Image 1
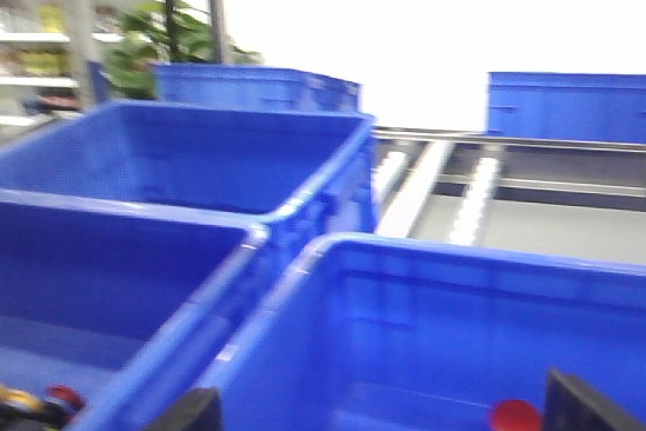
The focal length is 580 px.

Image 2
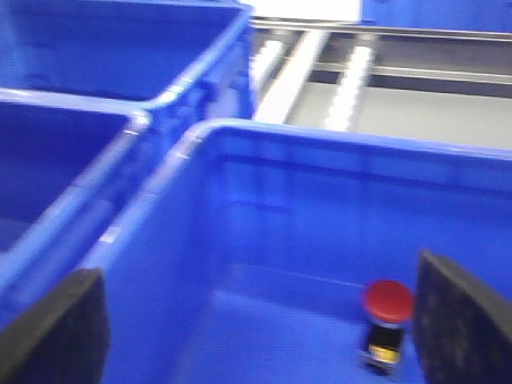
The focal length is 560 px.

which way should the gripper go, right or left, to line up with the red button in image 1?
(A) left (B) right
B
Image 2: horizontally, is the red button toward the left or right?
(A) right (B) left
A
